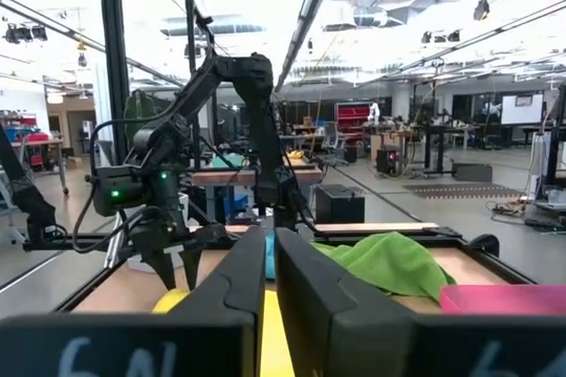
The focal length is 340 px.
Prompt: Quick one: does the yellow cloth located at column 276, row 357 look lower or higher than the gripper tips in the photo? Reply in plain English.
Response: The yellow cloth located at column 276, row 357 is lower in the photo.

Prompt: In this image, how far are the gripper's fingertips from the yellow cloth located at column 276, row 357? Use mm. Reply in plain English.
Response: Straight-line range from the fingertips to the yellow cloth located at column 276, row 357: 342 mm.

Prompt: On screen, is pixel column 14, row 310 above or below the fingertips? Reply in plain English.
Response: In the image, pixel column 14, row 310 is below the fingertips.

